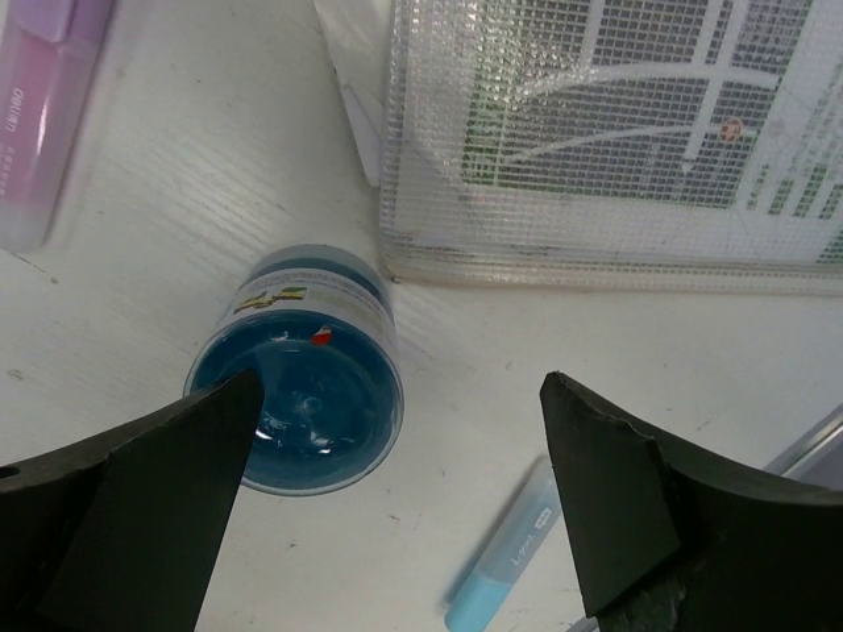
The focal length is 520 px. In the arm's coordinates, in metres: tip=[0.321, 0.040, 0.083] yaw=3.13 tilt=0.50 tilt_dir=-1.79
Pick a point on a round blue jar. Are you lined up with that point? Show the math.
Round blue jar: pixel (308, 321)
Spot straight below the gripper: (398, 373)
Gap right in the picture ≈ -0.025 m
Gap up in the picture ≈ 0.018 m
Picture right, in the arm's axes = (cos(yaw), sin(yaw)) = (cos(3.13), sin(3.13)) = (-1.000, 0.012)
Picture up, in the arm's axes = (-sin(yaw), cos(yaw)) = (-0.012, -1.000)
Move = gap right × picture right + gap up × picture up = -0.025 × (-1.000, 0.012) + 0.018 × (-0.012, -1.000) = (0.025, -0.018) m
New position = tip + move = (0.321, 0.040) + (0.025, -0.018) = (0.346, 0.022) m
Distance to move = √(0.025² + (-0.018)²) = 0.031 m
Lined up (within 0.02 m)? 0.031 ≥ 0.02, so no
